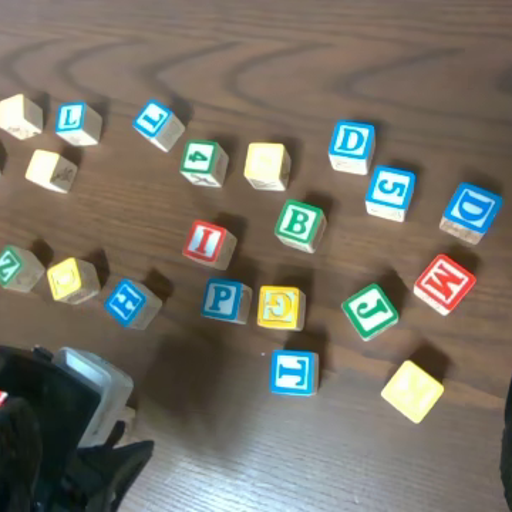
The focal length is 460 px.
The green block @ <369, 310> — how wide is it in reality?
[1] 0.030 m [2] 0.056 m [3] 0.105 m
[1]
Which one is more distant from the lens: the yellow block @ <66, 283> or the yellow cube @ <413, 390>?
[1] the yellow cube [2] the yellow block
[2]
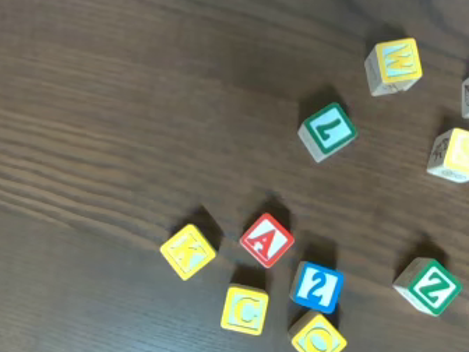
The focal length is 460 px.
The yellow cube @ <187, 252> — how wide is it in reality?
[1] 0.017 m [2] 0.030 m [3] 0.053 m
[2]
